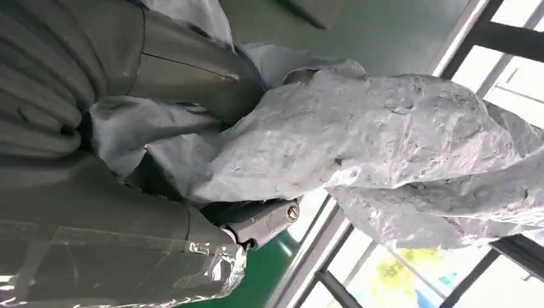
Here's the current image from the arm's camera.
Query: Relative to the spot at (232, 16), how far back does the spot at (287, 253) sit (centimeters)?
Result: 46.2
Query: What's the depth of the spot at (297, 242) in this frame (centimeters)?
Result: 73.6
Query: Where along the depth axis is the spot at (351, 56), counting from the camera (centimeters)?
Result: 41.4
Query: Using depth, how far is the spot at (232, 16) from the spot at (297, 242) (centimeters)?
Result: 60.1
